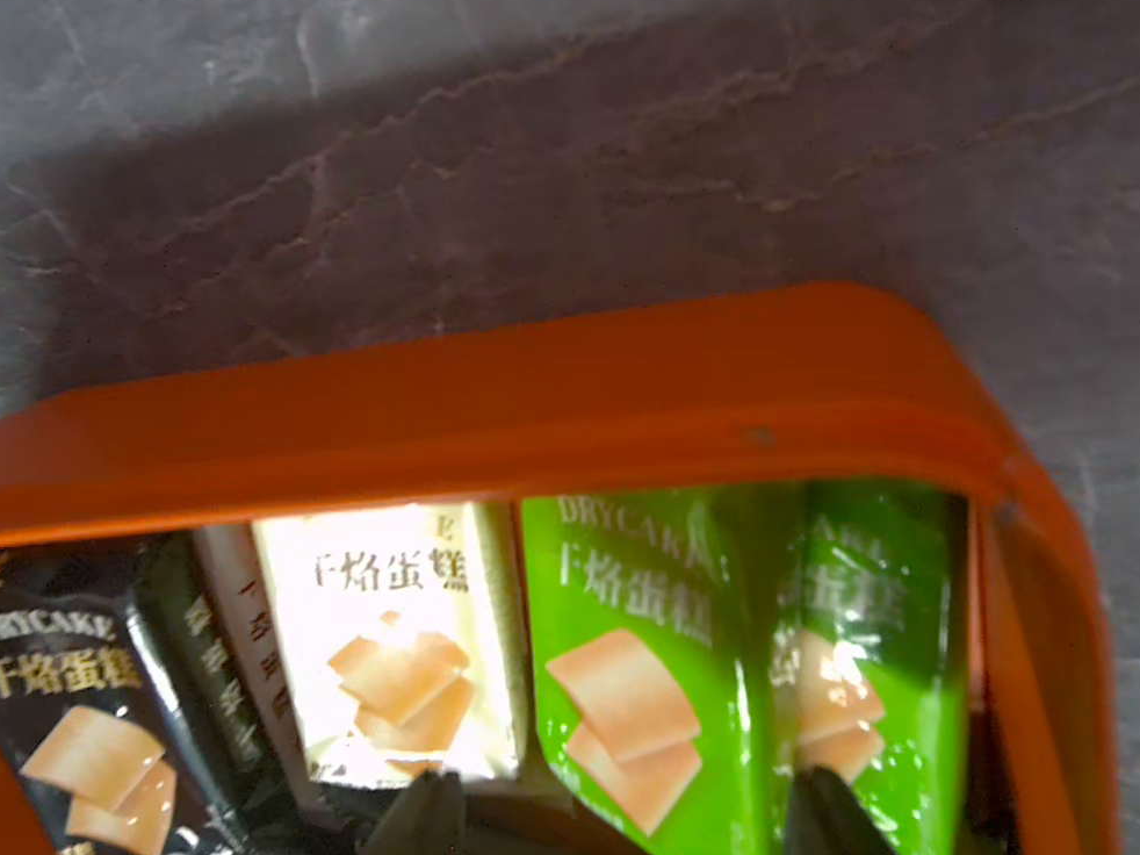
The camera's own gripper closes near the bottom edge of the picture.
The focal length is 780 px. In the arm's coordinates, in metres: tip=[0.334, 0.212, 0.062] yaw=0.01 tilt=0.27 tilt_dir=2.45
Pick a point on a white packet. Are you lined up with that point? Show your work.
White packet: pixel (395, 648)
Spot straight below the gripper: (645, 713)
Offset right in the image ≈ -0.046 m
Offset up in the image ≈ -0.006 m, after correcting for the viewing angle (in raw pixels, the point is above the landing spot)
Image right, in the arm's axes = (cos(yaw), sin(yaw)) = (cos(0.01), sin(0.01)) = (1.000, 0.010)
Image up, in the arm's axes = (-sin(yaw), cos(yaw)) = (-0.010, 1.000)
Move = offset right × image right + offset up × image up = -0.046 × (1.000, 0.010) + (-0.006) × (-0.010, 1.000) = (-0.046, -0.006) m
New position = tip + move = (0.334, 0.212) + (-0.046, -0.006) = (0.288, 0.206) m
Distance to move = √((-0.046)² + (-0.006)²) = 0.046 m
Lined up (within 0.02 m)? 0.046 ≥ 0.02, so no
